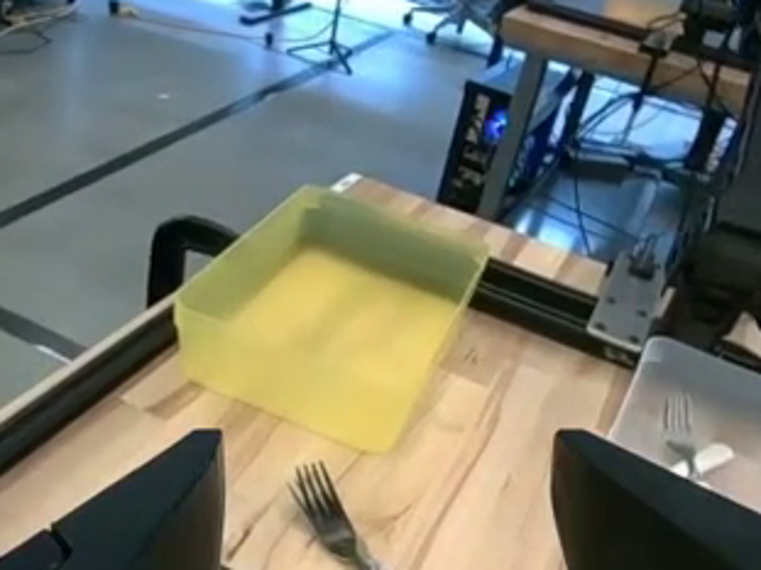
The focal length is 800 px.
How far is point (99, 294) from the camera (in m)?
2.08
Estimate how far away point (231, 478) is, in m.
0.51
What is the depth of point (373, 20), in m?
4.61
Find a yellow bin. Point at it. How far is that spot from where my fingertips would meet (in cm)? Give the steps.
Where the fingertips would meet: at (389, 466), depth ≈ 11.0 cm
Yellow bin: at (321, 309), depth ≈ 69.2 cm
Ahead = object depth - fingertip depth = 69.2 - 11.0 = 58.2 cm
Right of the fingertips ≈ -0.5 cm
Down from the fingertips ≈ -3.5 cm
Total distance = sqrt(ahead^2 + right^2 + down^2) = sqrt(58.2^2 + (-0.5)^2 + (-3.5)^2) = 58.3 cm
